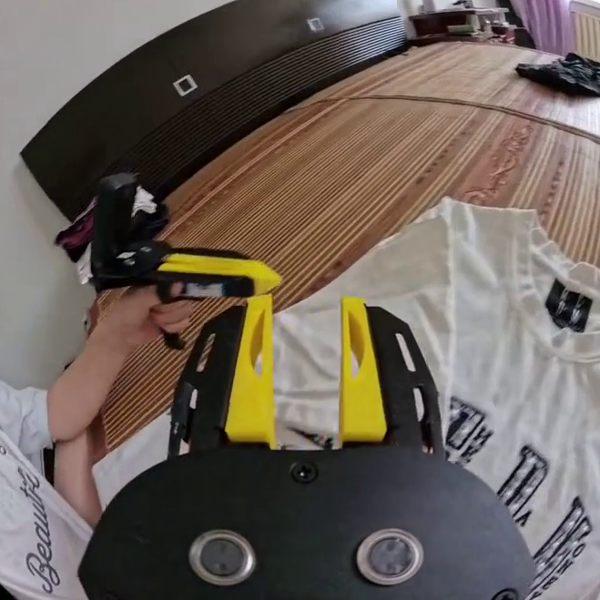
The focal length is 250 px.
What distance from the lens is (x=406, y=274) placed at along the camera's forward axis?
1.068 ft

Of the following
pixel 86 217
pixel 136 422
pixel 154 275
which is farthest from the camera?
pixel 86 217

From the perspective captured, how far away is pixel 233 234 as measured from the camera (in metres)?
0.580

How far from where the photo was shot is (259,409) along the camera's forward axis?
0.069m

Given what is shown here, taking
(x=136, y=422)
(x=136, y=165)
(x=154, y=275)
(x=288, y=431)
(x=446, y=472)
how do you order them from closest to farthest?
(x=446, y=472), (x=154, y=275), (x=288, y=431), (x=136, y=422), (x=136, y=165)

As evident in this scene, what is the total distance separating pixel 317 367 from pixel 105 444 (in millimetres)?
498

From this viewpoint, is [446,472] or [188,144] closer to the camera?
[446,472]

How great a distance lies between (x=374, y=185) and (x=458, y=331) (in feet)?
1.109

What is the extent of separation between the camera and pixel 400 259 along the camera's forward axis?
1.095ft

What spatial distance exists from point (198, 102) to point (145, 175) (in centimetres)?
45.9

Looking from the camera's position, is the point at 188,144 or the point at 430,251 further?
the point at 188,144

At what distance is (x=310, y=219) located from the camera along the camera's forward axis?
49.3 centimetres

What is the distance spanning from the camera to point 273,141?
2.677 feet

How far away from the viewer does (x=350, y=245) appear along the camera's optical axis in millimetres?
417

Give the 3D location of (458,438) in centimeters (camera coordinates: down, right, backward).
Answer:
(14.7, 16.0, -21.4)

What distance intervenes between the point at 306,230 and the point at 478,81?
33.85 inches

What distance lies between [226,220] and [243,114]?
90.4 centimetres

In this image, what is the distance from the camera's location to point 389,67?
933 millimetres

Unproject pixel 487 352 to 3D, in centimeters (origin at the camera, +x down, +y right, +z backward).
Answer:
(6.6, 21.0, -24.0)

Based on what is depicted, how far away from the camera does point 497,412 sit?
207 millimetres

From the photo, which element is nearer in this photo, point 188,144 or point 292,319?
point 292,319

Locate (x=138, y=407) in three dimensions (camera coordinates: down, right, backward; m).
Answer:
(0.221, -0.316, -0.427)

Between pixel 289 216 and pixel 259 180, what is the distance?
0.240 meters
